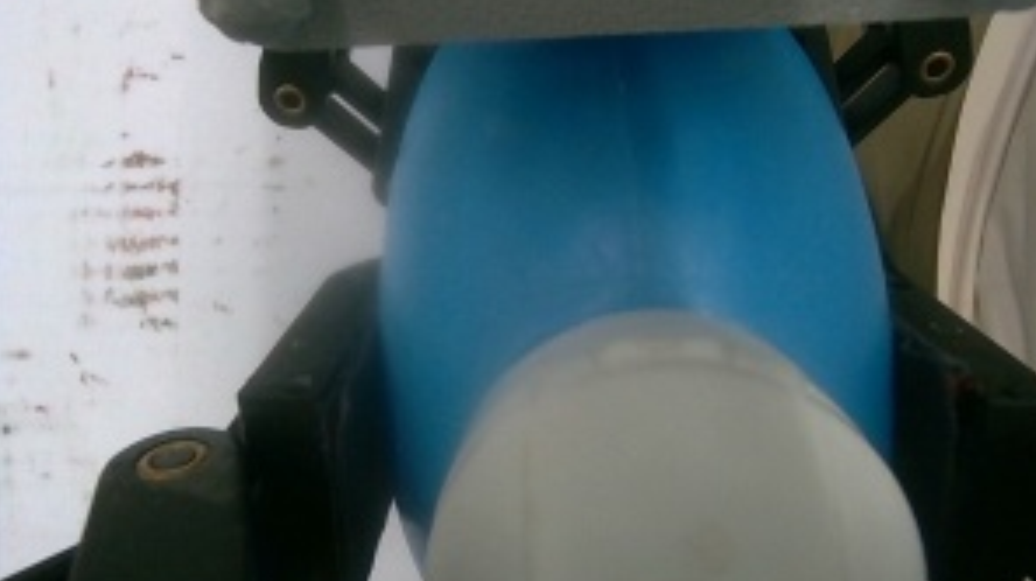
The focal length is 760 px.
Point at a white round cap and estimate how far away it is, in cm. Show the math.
Pixel: (677, 540)
Opposite edges: (442, 497), (901, 497)
Size in pixels = 901 − 442 = 459 px
Physical size ≈ 3.6 cm
Depth = focal length × physical size ÷ size in pixels = 760 × 3.6 ÷ 459 = 6.0 cm
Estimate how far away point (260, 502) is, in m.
0.071
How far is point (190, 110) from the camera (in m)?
0.306
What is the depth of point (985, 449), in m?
0.071
